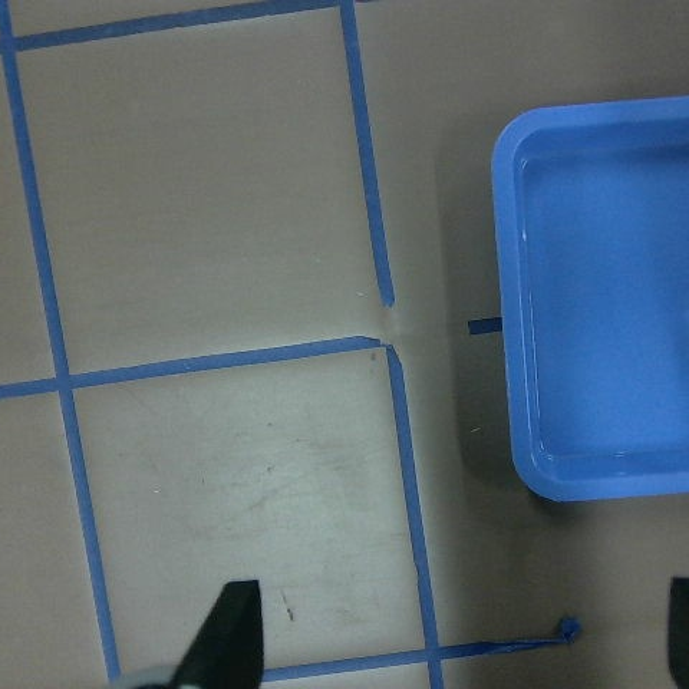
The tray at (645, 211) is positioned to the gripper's right.
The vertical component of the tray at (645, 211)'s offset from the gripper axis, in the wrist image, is 12.0 cm up.
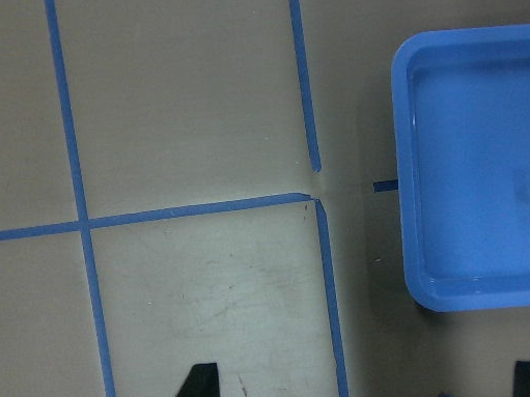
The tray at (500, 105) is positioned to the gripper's right.
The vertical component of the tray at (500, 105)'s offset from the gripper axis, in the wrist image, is 11.3 cm up.
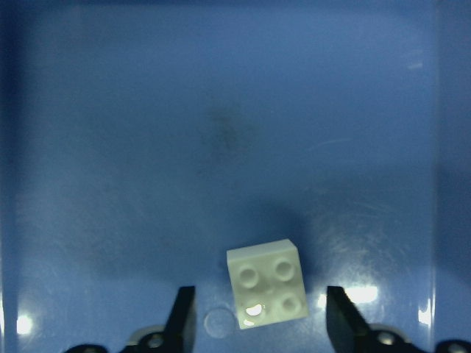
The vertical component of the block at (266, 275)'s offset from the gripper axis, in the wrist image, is 1.4 cm up.
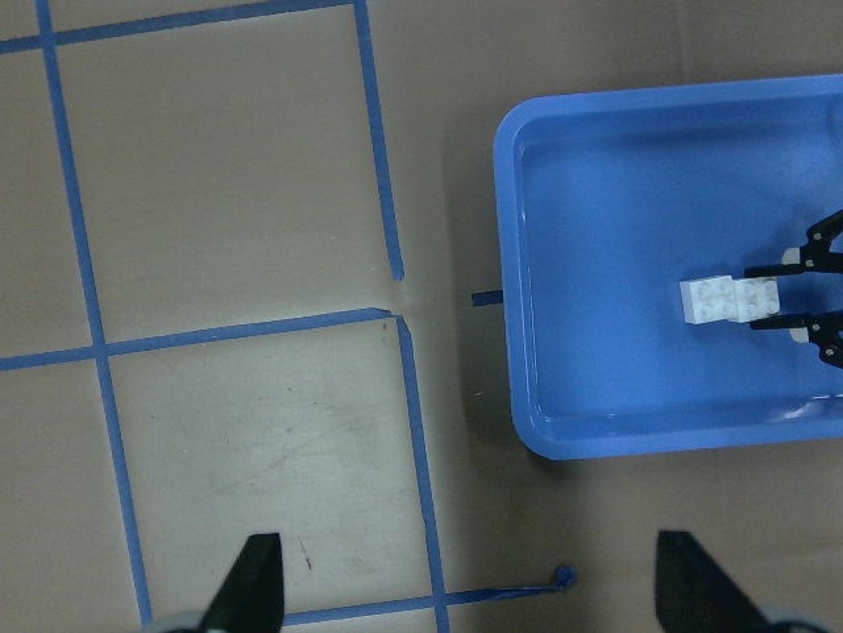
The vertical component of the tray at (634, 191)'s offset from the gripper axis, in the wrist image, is 12.2 cm up.
